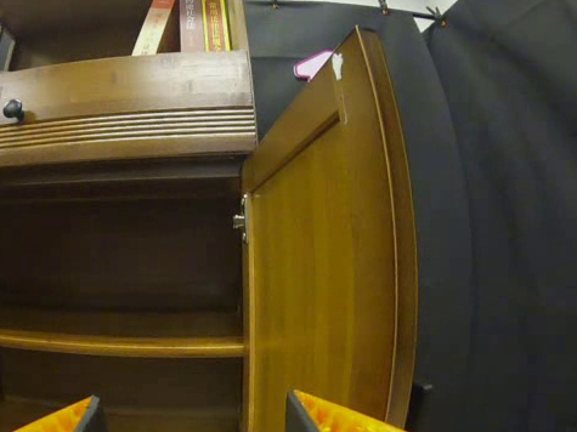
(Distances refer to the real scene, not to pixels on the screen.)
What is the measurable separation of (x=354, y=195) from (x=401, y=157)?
0.116 ft

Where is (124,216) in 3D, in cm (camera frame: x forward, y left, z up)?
(77.3, 34.8, -0.1)

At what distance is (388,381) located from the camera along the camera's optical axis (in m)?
0.143

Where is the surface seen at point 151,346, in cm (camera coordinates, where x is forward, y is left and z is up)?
(39.5, 14.8, -17.0)

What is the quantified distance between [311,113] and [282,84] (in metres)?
0.890

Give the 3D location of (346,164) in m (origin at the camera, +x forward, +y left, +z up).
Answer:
(0.186, -0.029, 0.028)

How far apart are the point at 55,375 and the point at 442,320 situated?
3.291 ft

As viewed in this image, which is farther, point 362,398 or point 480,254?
point 480,254

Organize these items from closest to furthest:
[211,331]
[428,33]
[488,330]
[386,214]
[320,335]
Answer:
[386,214], [320,335], [211,331], [488,330], [428,33]

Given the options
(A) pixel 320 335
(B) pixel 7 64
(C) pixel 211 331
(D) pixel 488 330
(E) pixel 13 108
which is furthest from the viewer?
(D) pixel 488 330

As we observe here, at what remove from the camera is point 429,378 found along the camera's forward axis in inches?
37.81

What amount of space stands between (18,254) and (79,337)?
45.0 cm

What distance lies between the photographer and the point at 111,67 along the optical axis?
40.7 cm

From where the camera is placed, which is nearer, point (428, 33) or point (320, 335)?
point (320, 335)

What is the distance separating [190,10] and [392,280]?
69.6 centimetres

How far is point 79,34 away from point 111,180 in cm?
70.7

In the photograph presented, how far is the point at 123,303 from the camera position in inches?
29.21

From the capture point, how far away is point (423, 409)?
179 millimetres

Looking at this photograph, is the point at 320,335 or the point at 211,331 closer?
the point at 320,335

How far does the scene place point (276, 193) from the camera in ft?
1.041

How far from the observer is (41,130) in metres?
0.372

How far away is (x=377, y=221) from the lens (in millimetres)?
159

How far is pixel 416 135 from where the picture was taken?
1.078 metres
